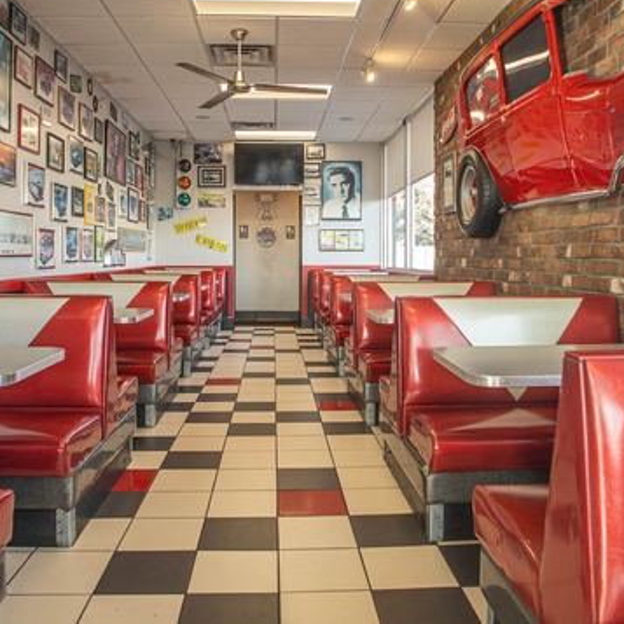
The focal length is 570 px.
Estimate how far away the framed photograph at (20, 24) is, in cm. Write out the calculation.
Edges: (18, 5), (20, 43)
True size: about 29.4 cm
Apparent size = sqrt((20 - 18)^2 + (43 - 5)^2) = 38 px
Distance = focal length * true size / apparent size = 570 * 29.4 / 38 = 441.0 cm
